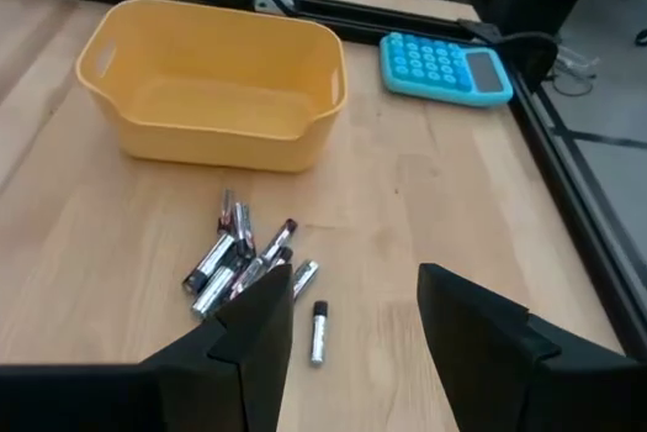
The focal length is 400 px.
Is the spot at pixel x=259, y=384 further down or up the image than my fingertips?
down

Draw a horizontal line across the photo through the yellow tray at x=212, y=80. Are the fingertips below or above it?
below

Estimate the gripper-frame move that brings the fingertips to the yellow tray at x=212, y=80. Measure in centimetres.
left: 12.0 centimetres, then up: 3.7 centimetres, then forward: 34.4 centimetres

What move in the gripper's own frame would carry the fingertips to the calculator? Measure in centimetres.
right: 13.1 centimetres, then up: 4.7 centimetres, then forward: 40.7 centimetres

